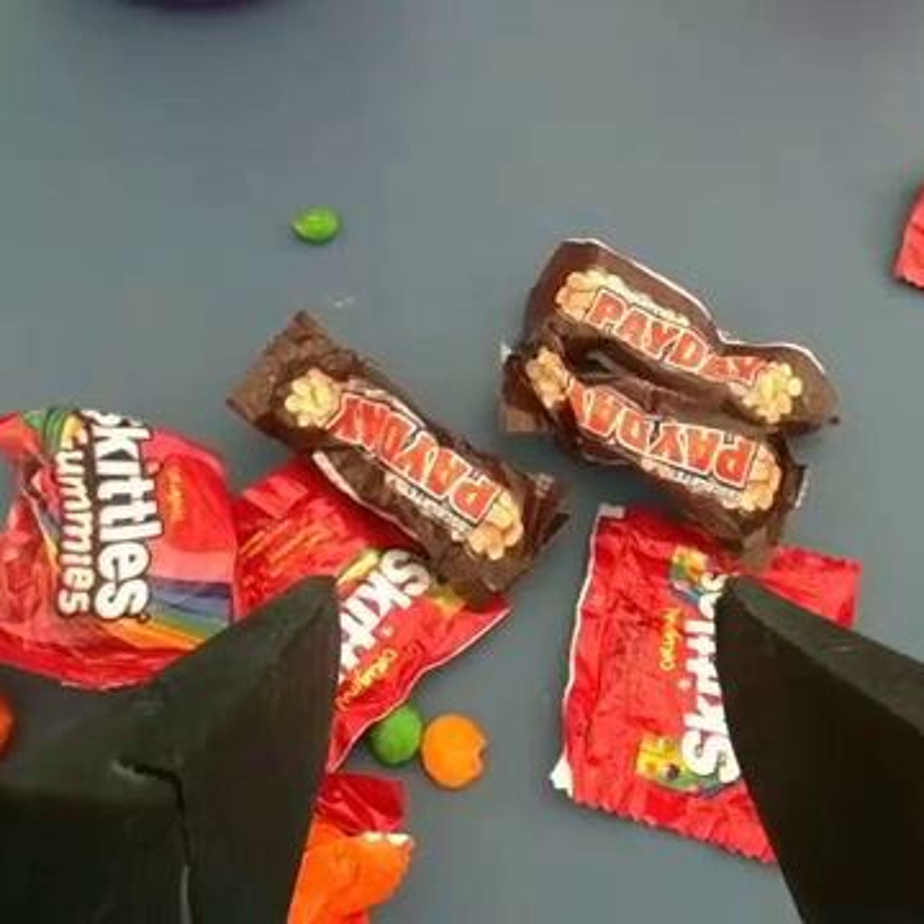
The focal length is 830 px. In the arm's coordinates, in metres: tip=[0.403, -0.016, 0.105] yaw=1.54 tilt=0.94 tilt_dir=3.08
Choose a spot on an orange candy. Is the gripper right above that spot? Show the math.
Orange candy: pixel (455, 740)
Going straight down, the gripper lands at: (482, 788)
Gap right in the image: about -0.007 m
Gap up in the image: about 0.010 m
Image right, in the arm's axes = (cos(yaw), sin(yaw)) = (cos(1.54), sin(1.54)) = (0.031, 1.000)
Image up, in the arm's axes = (-sin(yaw), cos(yaw)) = (-1.000, 0.031)
Move = gap right * image right + gap up * image up = -0.007 * (0.031, 1.000) + 0.010 * (-1.000, 0.031) = (-0.010, -0.007) m
New position = tip + move = (0.403, -0.016) + (-0.010, -0.007) = (0.393, -0.023) m
Length of the move = sqrt((-0.010)^2 + (-0.007)^2) = 0.012 m
Lined up (within 0.02 m)? 0.012 < 0.02, so yes
